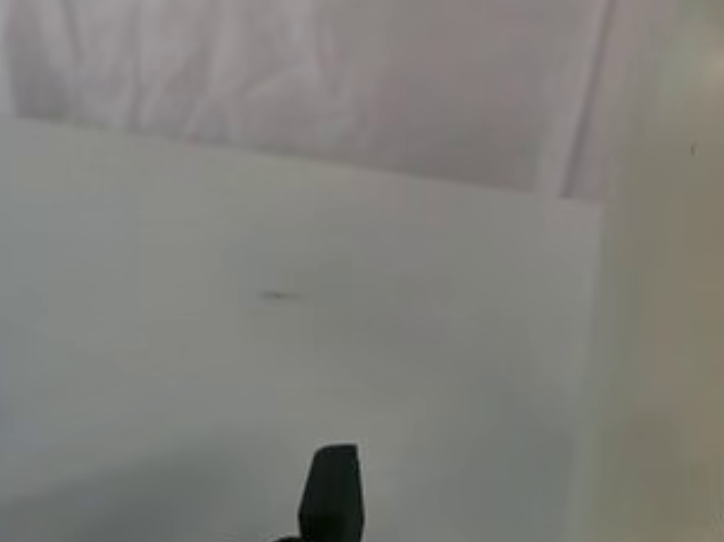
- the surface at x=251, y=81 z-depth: 67.4 centimeters
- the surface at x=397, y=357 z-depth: 41.2 centimeters
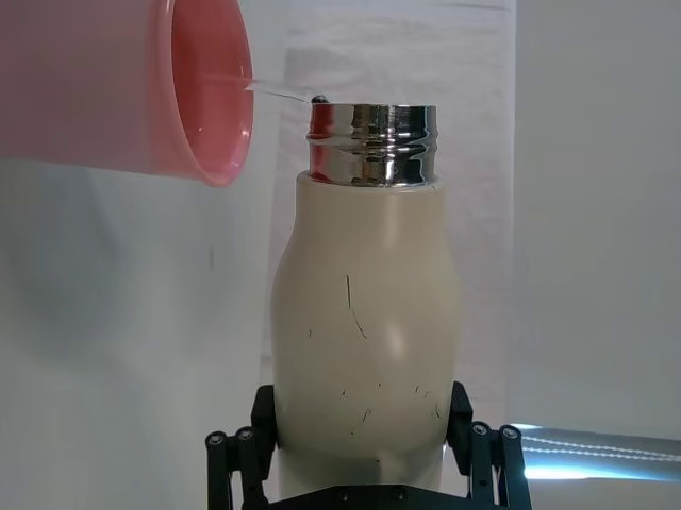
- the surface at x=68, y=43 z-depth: 10.8 centimeters
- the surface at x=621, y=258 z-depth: 77.6 centimeters
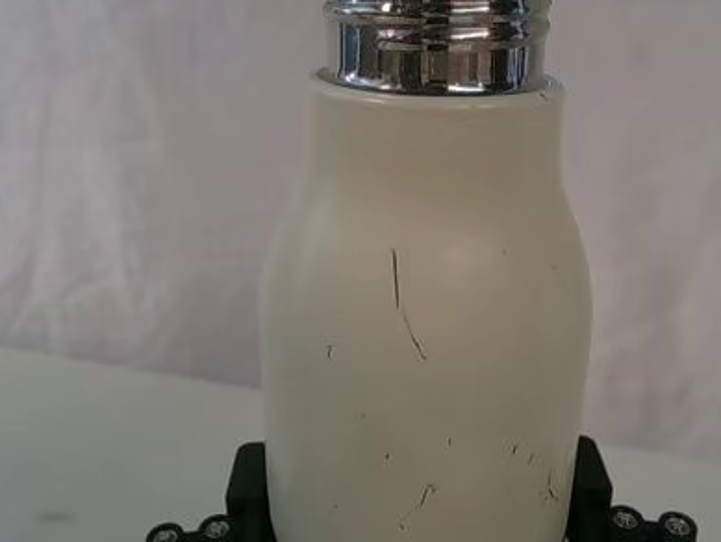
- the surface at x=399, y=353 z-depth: 12.8 centimeters
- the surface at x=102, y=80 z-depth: 56.2 centimeters
